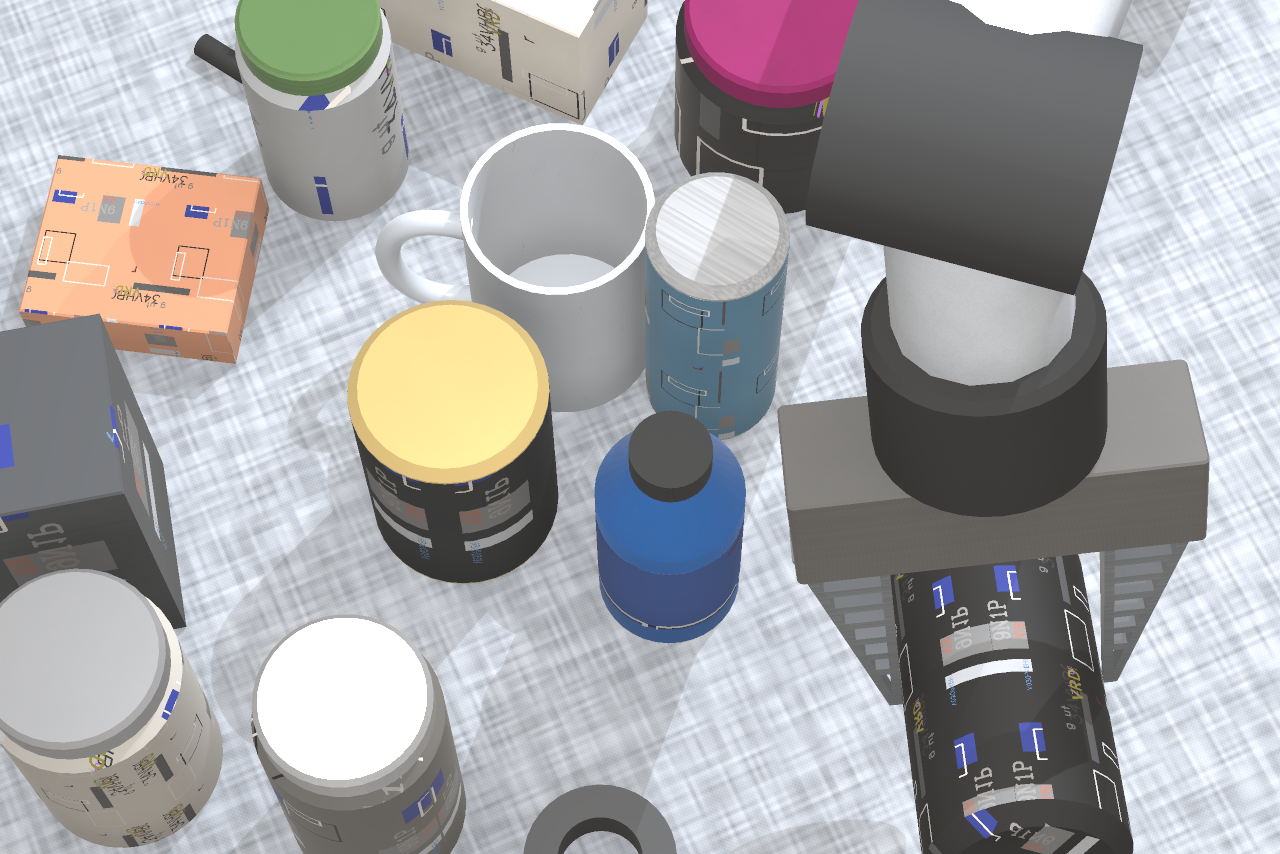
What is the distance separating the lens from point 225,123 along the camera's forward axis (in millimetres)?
1148

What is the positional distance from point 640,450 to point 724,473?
39mm

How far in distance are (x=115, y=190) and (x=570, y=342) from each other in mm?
212

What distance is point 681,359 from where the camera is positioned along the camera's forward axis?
40.14 inches

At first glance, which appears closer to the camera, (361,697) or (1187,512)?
(1187,512)

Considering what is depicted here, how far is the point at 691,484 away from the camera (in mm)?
942

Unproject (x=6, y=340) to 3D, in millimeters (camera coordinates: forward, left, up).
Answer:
(953, 226, 31)

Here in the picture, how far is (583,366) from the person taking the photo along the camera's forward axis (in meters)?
1.054

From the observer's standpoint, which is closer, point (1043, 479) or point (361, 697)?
point (1043, 479)

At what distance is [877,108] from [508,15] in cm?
44.2

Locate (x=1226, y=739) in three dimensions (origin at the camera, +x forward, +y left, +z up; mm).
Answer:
(1034, -227, -121)

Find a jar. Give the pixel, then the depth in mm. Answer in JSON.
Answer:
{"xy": [104, 709], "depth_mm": 912}

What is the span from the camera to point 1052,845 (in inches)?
32.93

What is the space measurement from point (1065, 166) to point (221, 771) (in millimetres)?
490

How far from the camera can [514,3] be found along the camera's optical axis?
1.089m

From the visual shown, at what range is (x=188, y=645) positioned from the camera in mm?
1051

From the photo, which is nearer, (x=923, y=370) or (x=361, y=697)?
(x=923, y=370)

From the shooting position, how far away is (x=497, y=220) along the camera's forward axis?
1.065 m
